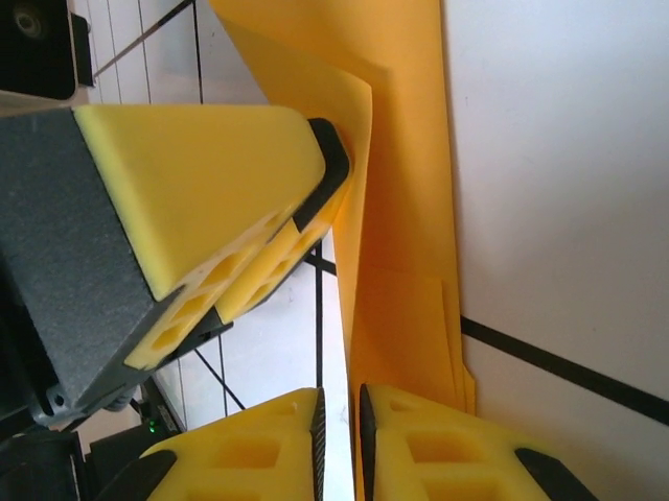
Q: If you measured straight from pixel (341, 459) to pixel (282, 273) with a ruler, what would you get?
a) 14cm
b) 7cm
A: b) 7cm
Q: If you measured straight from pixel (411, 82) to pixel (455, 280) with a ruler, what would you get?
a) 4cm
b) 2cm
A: a) 4cm
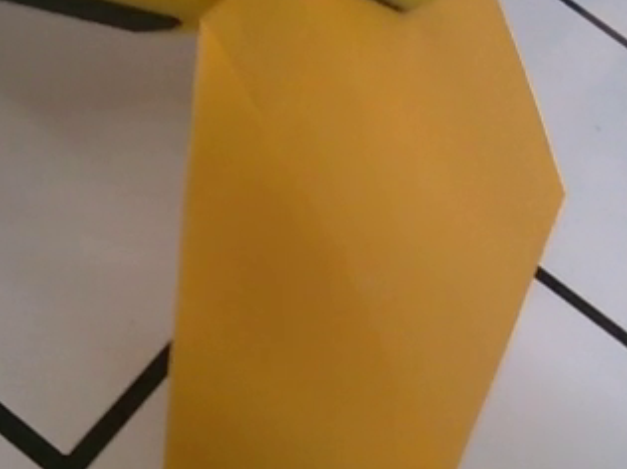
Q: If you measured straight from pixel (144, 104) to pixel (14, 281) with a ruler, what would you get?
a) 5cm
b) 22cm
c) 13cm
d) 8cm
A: a) 5cm
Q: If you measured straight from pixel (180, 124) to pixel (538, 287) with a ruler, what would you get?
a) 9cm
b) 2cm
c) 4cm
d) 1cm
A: a) 9cm
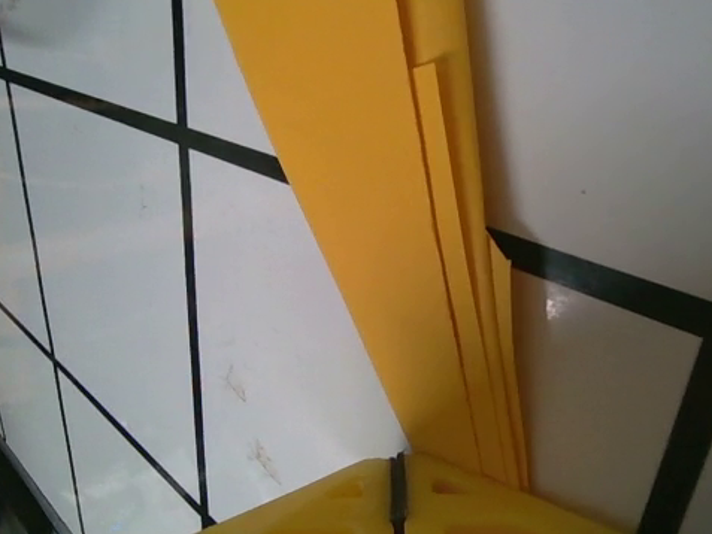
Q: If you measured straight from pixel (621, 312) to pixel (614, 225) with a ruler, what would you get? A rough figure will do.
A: 1cm.
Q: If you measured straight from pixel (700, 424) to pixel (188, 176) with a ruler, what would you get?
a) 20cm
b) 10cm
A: b) 10cm
